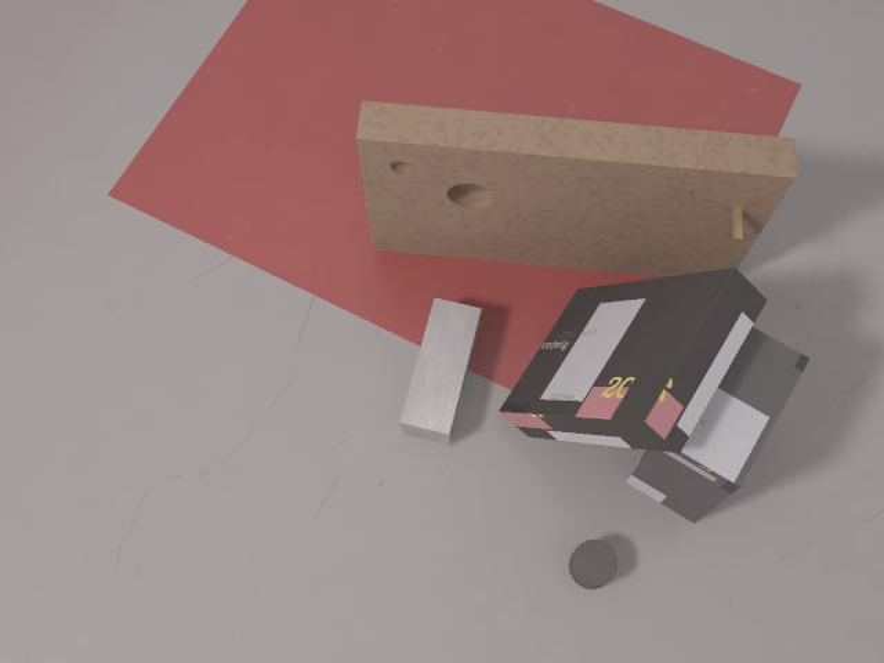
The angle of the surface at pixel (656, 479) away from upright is 0°.
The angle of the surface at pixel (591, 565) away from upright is 90°.
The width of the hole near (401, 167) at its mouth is 11 mm.
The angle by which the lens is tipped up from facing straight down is 21°.
